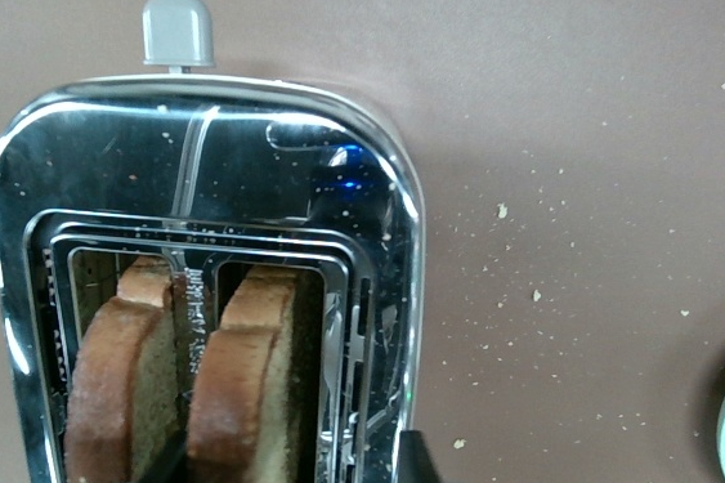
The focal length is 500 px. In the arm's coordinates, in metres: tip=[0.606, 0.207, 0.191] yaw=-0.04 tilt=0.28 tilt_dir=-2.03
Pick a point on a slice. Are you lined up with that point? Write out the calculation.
Slice: pixel (249, 387)
Going straight down, the gripper lands at: (302, 433)
Error right in the picture ≈ -0.009 m
Error up in the picture ≈ 0.038 m
Picture right, in the arm's axes = (cos(yaw), sin(yaw)) = (cos(-0.04), sin(-0.04)) = (0.999, -0.040)
Picture up, in the arm's axes = (-sin(yaw), cos(yaw)) = (0.040, 0.999)
Move = error right × picture right + error up × picture up = -0.009 × (0.999, -0.040) + 0.038 × (0.040, 0.999) = (-0.007, 0.038) m
Target = tip + move = (0.606, 0.207) + (-0.007, 0.038) = (0.599, 0.245) m
Distance to move = √((-0.007)² + 0.038²) = 0.039 m
Lined up (within 0.02 m)? 0.039 ≥ 0.02, so no
